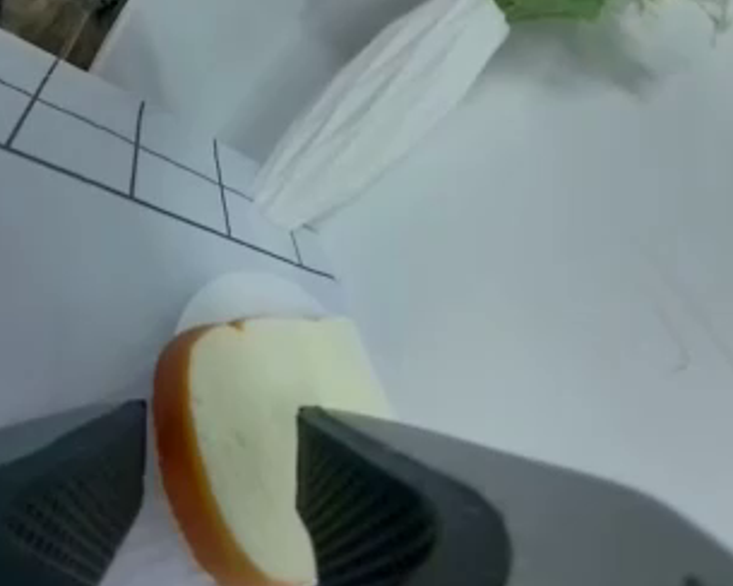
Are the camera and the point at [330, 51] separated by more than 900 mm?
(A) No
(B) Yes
A

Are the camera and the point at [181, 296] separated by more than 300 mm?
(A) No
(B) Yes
A

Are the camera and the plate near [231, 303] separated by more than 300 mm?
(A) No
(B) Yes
A

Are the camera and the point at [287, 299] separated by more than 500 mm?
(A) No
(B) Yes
A

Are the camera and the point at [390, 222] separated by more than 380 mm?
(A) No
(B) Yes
A

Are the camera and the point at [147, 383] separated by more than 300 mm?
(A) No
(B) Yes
A

